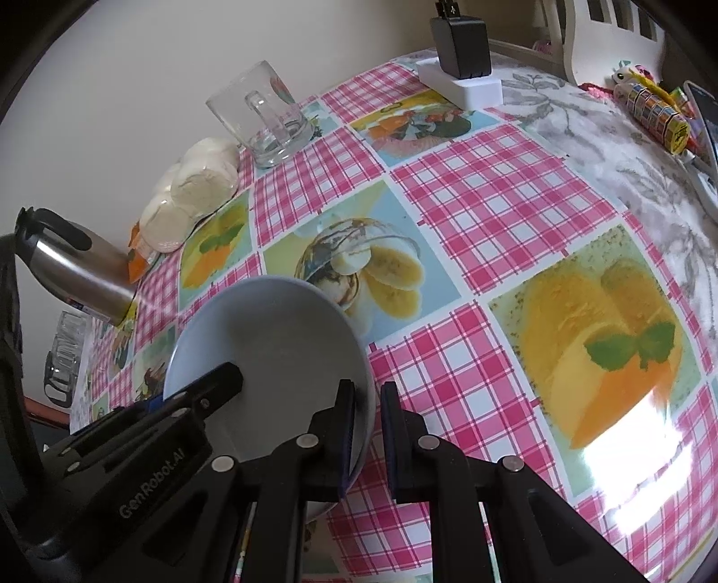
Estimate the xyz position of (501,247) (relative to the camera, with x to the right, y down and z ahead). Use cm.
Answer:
(8.0, -4.0, 14.2)

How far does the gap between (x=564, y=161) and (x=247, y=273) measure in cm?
27.2

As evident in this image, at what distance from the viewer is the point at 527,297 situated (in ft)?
0.418

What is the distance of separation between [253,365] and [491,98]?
30.4 cm

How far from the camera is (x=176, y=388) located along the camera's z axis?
12.8cm

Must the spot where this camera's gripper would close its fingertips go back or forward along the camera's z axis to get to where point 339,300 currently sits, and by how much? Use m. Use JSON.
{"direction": "forward", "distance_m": 0.042}

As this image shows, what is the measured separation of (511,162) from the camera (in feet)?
0.520

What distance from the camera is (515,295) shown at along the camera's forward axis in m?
0.130

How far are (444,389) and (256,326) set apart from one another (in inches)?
4.23

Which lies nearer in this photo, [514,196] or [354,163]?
[514,196]

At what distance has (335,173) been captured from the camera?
0.712 feet

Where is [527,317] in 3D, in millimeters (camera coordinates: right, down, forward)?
(84, 1, 124)

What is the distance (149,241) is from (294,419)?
1.015ft

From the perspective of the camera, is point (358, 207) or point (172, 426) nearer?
point (172, 426)

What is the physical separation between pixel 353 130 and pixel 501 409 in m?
0.278

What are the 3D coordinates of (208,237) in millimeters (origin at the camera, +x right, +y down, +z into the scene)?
(-173, -88, 265)

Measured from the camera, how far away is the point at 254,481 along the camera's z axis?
0.212ft

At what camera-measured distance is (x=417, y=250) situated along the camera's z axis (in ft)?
0.532

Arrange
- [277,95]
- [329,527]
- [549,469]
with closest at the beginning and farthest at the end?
[549,469], [329,527], [277,95]

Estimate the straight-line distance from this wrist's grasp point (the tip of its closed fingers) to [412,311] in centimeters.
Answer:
5.1

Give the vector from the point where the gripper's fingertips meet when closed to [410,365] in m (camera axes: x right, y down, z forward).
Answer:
(0.023, -0.011, 0.011)

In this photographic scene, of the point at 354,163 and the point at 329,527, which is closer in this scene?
the point at 329,527

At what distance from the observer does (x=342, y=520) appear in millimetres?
121

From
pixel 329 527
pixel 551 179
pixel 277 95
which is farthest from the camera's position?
pixel 277 95

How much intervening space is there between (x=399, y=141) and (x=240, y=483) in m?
0.255

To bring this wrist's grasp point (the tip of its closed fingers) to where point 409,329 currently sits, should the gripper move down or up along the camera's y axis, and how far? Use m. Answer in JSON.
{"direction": "up", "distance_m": 0.029}

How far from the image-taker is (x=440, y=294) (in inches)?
5.79
